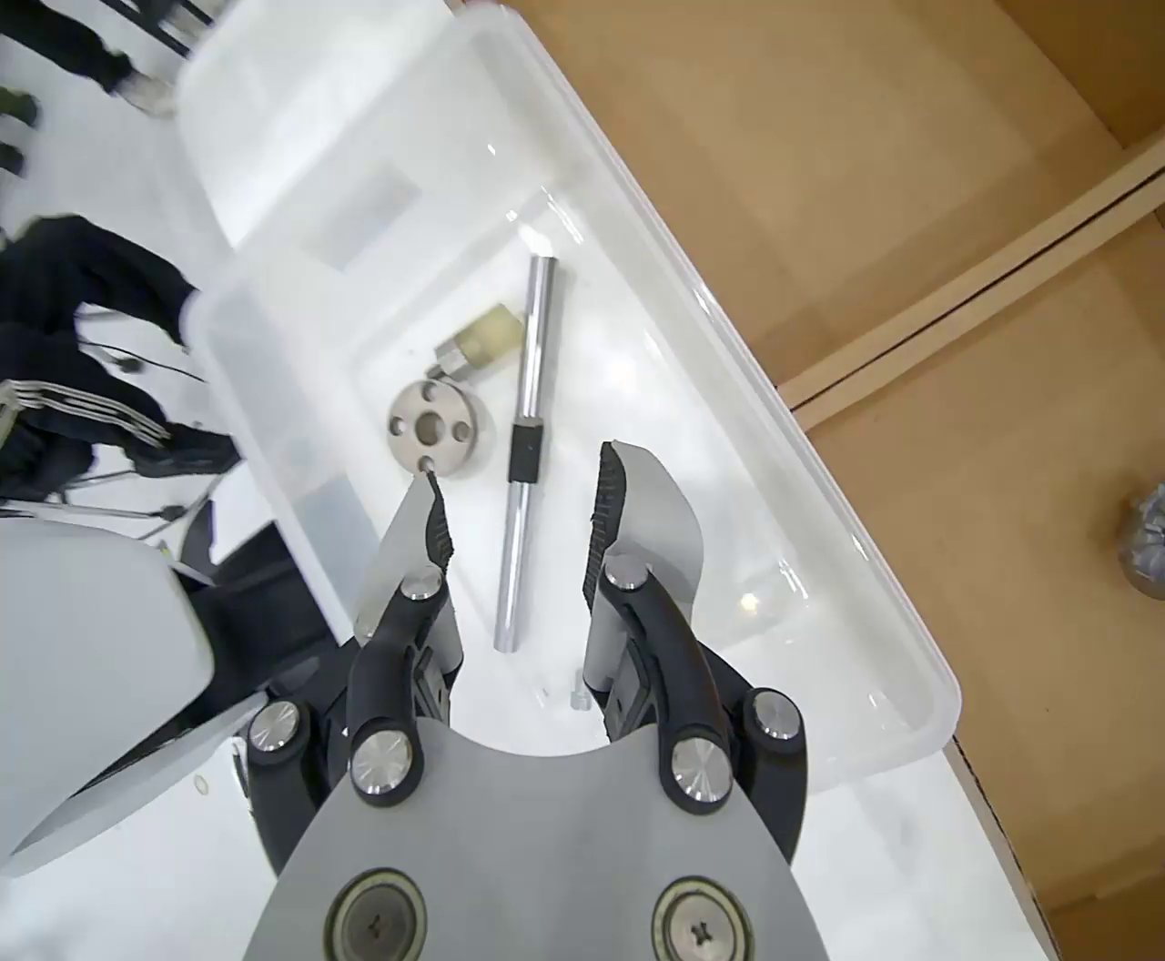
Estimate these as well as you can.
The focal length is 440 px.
In the real world, how wide is the small brass fitting?
-> 2.4 centimetres
How far does the small brass fitting lie from the point of view of this shot?
[a] 23.9 centimetres [b] 11.0 centimetres
-> a
Checking: how far is the round steel flange located at column 435, row 429 from the long metal rod located at column 521, row 429?
[a] 3.4 centimetres [b] 5.3 centimetres [c] 2.2 centimetres
-> b
What's the distance to the round steel flange from the camera position?
[a] 25.4 centimetres [b] 15.5 centimetres
-> a
How far does the long metal rod lie from the point of view of this shot?
[a] 24.0 centimetres [b] 12.0 centimetres
-> a
What size is the small brass fitting along its longest edge?
[a] 3.3 centimetres [b] 1.8 centimetres [c] 6.3 centimetres [d] 1.0 centimetres
-> c
